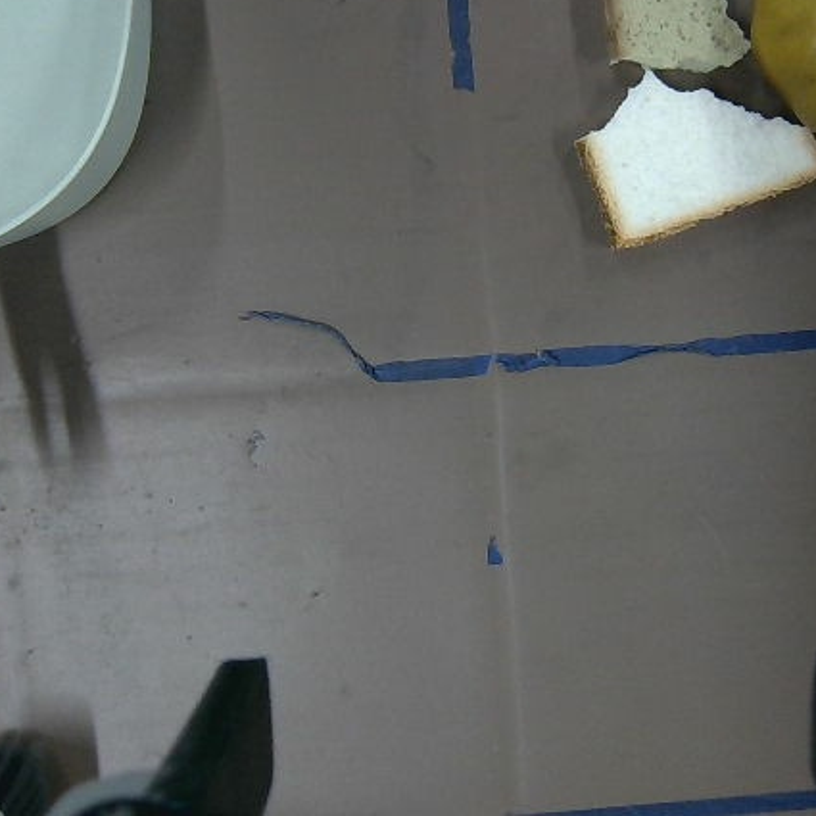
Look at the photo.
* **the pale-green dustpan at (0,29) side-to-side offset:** 23.8 centimeters left
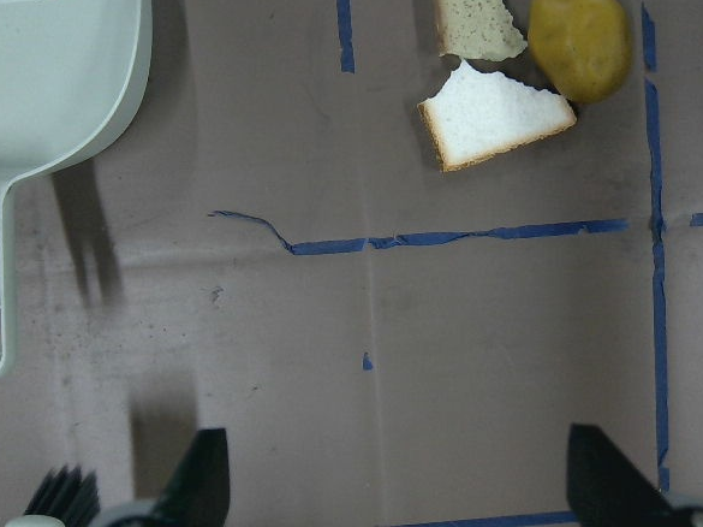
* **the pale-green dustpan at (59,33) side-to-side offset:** 23.8 centimeters left
